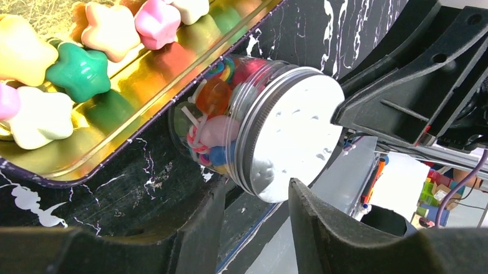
- Give the horizontal offset in the image from the fingertips to the round silver lid @ x=296, y=136.
- Right 2.3 cm
- How far forward along the gripper's pointing direction does the round silver lid @ x=296, y=136 sit relative to the gripper's fingertips?
- 2.1 cm
